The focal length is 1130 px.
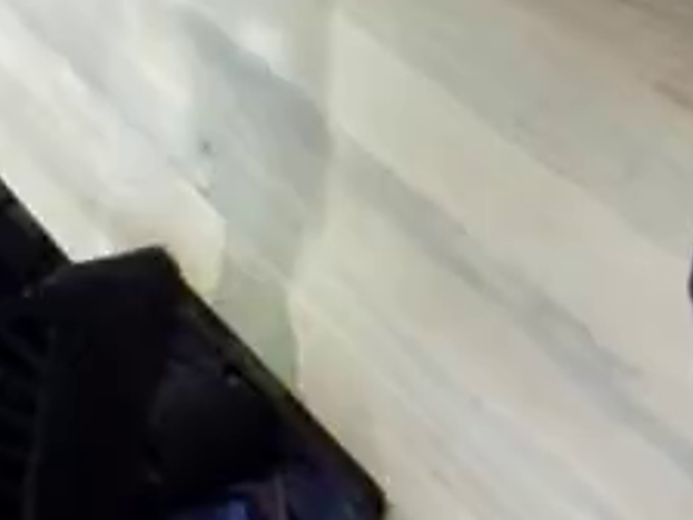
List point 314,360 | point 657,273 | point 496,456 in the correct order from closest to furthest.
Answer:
point 657,273 → point 496,456 → point 314,360

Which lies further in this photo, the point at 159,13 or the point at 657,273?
the point at 159,13

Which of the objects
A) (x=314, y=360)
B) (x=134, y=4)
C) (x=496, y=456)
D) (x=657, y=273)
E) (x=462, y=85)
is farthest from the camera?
(x=134, y=4)

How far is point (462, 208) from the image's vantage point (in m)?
0.422

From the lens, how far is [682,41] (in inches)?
12.80

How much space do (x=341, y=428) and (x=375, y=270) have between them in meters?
0.092

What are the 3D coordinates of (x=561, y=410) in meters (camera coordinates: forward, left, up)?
(0.411, -0.078, -0.054)

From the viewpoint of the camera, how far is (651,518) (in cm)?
39.1

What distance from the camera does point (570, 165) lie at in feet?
1.227

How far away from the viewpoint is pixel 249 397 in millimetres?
558

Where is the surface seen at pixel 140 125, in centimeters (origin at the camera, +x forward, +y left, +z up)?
(60.1, 10.7, 7.1)

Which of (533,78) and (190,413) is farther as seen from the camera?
(190,413)

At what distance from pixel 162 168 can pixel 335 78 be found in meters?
0.164

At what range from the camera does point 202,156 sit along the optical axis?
21.99 inches

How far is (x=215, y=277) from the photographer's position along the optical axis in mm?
584

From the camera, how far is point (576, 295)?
1.275ft

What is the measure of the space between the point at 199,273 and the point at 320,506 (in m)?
0.135

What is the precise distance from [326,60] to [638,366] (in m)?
0.180

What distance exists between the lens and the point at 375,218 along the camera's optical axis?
18.30 inches

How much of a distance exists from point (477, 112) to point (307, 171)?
0.113 m

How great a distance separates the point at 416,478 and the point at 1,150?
0.401 m

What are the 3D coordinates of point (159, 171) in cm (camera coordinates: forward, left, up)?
(59.7, 9.7, 4.6)
